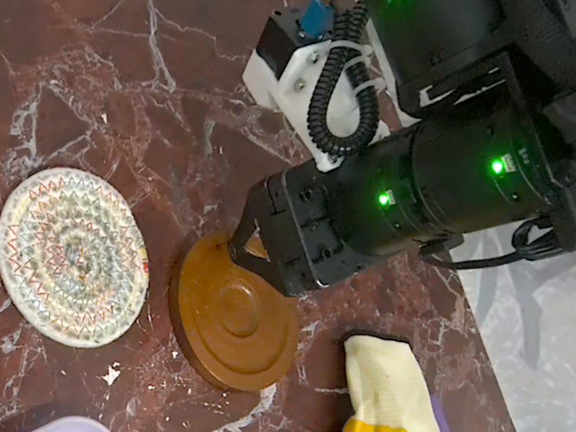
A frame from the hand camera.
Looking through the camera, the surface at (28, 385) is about 0.31 m away.
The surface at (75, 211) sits 0.36 m from the camera.
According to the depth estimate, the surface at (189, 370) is 0.39 m from the camera.
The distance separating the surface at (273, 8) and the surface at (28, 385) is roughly 0.39 m.
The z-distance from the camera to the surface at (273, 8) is 0.58 m.
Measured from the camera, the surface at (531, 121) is 0.29 m away.
